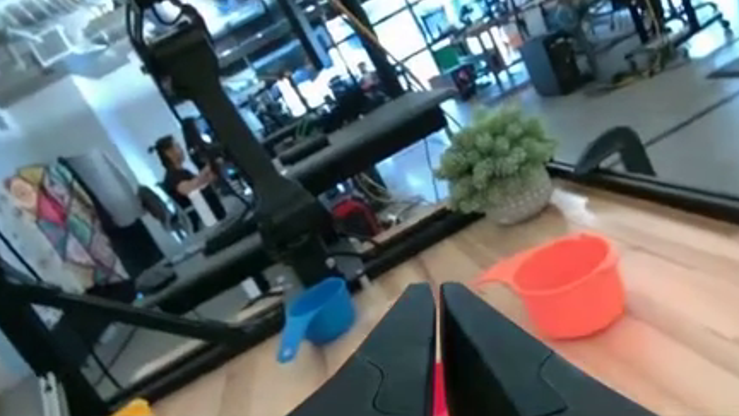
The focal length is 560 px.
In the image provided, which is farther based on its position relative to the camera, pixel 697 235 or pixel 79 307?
pixel 79 307

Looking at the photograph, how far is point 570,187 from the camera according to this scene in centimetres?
72.2

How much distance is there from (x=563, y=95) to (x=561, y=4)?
0.82m

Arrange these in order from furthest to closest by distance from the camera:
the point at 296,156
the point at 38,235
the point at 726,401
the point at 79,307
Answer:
the point at 38,235
the point at 296,156
the point at 79,307
the point at 726,401

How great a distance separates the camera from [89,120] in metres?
5.17

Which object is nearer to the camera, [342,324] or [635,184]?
[635,184]

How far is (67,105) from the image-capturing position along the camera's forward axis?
509.1 cm

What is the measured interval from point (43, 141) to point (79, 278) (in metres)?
1.31

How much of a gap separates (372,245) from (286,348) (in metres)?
0.27

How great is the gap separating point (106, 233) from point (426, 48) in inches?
140.95

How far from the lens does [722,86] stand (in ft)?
10.90

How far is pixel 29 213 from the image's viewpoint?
181.83 inches

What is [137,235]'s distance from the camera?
5.67 m

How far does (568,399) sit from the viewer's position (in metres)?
0.06

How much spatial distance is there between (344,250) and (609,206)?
37.6 centimetres

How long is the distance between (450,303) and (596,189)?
2.102 ft

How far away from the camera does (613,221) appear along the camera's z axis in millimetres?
578

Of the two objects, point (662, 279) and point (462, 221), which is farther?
point (462, 221)

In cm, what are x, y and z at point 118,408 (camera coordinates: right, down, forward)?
(-34.2, 27.4, 76.5)

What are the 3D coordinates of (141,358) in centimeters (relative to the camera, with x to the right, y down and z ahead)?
(-156.9, 103.7, 385.6)

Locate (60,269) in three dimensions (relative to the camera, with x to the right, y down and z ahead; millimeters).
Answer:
(-2561, 512, 4663)

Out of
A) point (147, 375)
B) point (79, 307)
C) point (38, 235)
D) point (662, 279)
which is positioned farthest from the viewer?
point (38, 235)

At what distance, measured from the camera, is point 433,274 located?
693 millimetres
